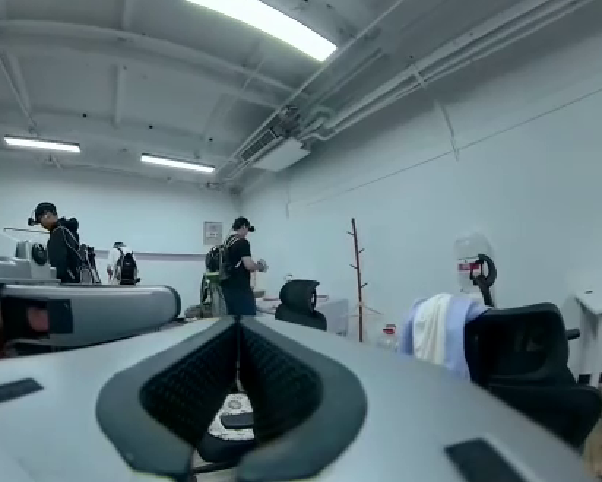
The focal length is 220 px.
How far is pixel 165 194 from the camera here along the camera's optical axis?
3.831 metres

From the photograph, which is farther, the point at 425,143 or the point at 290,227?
the point at 290,227

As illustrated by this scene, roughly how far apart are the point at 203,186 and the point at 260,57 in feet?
9.793

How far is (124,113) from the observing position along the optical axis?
2.164m

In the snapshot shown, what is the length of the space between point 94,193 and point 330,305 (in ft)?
14.403

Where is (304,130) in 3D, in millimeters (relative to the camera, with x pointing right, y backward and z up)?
(95, -2624, 1393)

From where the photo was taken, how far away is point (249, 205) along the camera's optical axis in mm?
4763

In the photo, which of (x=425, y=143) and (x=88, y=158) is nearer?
(x=425, y=143)

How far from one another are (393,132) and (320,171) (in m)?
1.188

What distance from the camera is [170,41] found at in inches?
57.90

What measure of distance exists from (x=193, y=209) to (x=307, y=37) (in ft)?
12.958

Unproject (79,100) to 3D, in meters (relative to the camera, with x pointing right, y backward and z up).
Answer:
(-2.898, -1.609, 1.871)

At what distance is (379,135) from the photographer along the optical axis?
8.188 ft

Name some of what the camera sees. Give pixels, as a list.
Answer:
- clothing (442, 336)

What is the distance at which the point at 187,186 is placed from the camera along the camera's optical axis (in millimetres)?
4171

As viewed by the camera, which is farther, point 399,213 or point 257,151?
point 257,151

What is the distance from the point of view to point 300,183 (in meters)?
3.544

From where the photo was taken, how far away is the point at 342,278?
2.919 metres
